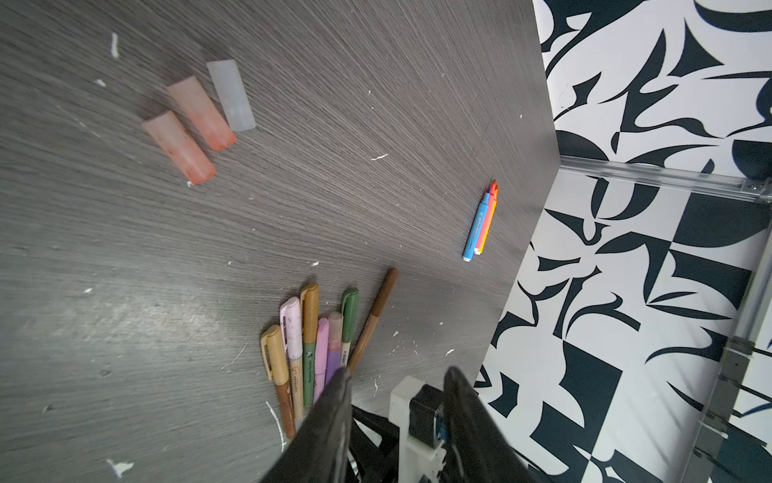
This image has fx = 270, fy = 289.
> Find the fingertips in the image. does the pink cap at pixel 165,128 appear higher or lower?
higher
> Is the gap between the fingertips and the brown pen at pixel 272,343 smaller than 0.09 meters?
no
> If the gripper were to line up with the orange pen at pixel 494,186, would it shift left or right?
right
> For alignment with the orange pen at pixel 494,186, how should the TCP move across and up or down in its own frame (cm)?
18.0 centimeters to the right, 6.1 centimeters down
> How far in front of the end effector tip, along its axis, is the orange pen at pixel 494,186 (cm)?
39.7 centimeters
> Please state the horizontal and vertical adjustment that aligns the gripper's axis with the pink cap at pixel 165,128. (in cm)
12.1 centimeters to the left, 7.0 centimeters up
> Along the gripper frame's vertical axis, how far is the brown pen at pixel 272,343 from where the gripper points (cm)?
9.5 centimeters down
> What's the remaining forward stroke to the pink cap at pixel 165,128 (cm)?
8.8 centimeters
